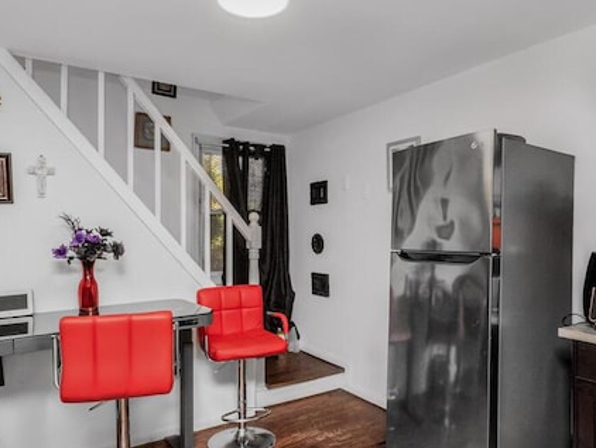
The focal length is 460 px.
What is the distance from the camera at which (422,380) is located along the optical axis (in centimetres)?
230

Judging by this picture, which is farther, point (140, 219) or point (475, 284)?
point (140, 219)

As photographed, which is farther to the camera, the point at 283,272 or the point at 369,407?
the point at 283,272

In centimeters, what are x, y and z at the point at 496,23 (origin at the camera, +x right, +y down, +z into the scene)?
(99, -100, 227)

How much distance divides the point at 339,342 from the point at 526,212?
2379 millimetres

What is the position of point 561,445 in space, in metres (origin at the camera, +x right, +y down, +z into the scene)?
(1.30, 1.09, 2.24)

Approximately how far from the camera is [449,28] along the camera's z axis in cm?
234

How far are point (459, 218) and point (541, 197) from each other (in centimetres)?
42

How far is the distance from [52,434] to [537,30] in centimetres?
350

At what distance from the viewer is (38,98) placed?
271 cm

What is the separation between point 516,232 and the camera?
2.05 metres

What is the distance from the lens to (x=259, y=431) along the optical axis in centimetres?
312

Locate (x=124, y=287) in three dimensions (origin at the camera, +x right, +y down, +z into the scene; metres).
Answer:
(-1.11, 0.41, 2.99)

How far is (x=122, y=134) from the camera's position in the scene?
152 inches

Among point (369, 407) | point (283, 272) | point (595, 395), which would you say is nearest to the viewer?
point (595, 395)

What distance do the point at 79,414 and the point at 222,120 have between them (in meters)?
2.67

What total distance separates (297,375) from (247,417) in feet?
2.50

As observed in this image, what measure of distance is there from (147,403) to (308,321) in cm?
187

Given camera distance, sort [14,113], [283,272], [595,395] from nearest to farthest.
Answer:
1. [595,395]
2. [14,113]
3. [283,272]

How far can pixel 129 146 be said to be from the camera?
302 centimetres

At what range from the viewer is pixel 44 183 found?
2.73 metres

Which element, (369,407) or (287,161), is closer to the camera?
(369,407)

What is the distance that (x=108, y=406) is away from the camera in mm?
2901
